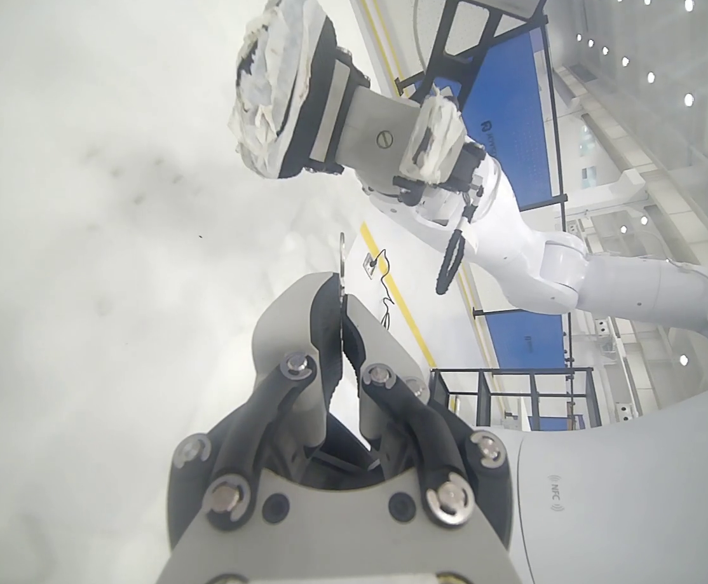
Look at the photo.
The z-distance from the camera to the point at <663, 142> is 4504 millimeters.
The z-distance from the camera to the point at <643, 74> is 4309 millimeters.
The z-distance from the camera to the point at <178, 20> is 205 millimeters.
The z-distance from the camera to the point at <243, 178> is 246 millimeters.
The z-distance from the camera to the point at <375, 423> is 83 millimeters.
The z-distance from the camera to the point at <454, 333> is 3228 millimeters.
